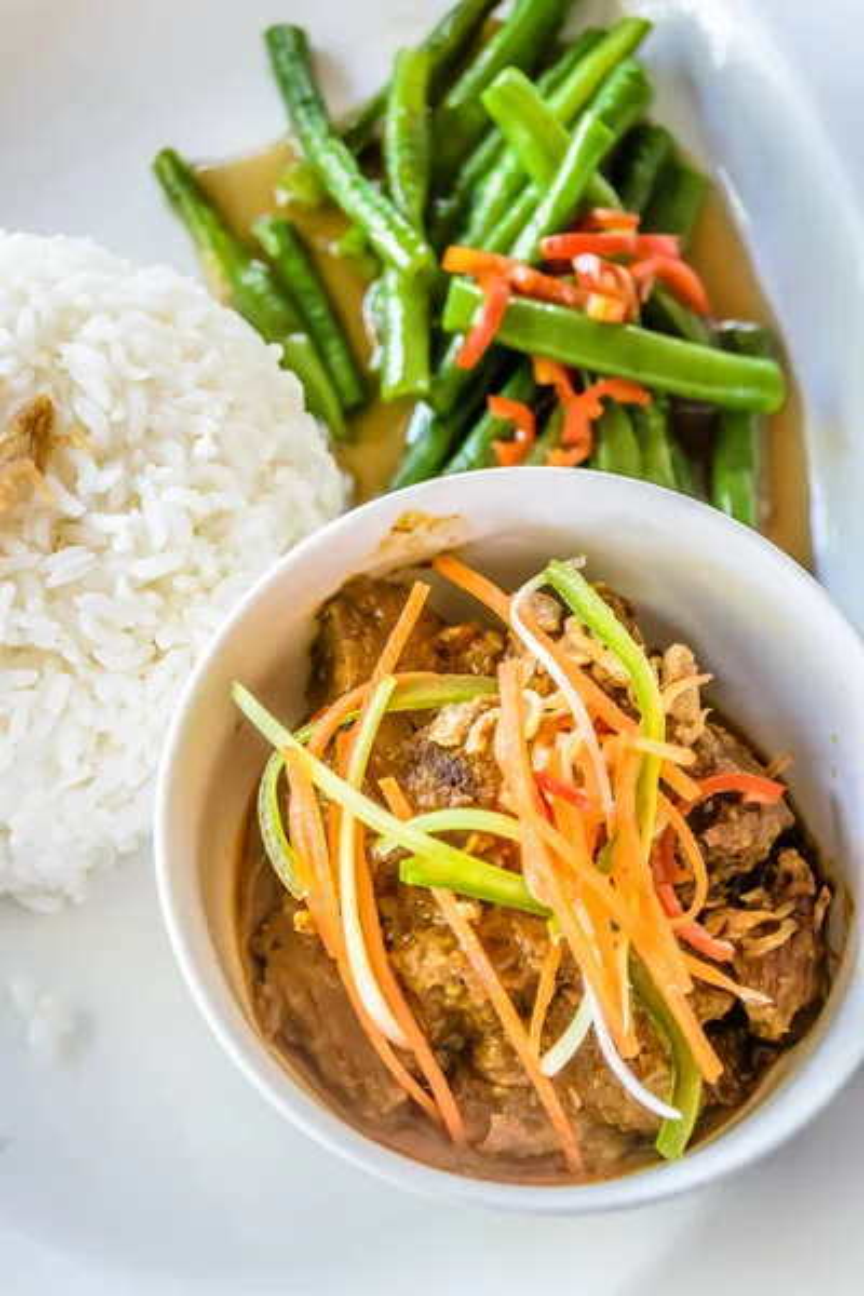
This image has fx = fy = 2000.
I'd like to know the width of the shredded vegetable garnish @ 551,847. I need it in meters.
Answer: About 0.068 meters.
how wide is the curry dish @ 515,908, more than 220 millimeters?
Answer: Nope
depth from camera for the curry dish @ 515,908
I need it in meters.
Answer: 0.284 meters, roughly.
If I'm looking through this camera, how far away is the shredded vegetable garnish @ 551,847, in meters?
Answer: The depth is 0.274 meters.
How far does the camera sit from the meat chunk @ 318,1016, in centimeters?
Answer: The meat chunk @ 318,1016 sits about 30.0 centimeters away.
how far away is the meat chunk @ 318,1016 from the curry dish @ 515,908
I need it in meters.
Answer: Roughly 0.037 meters in a straight line.
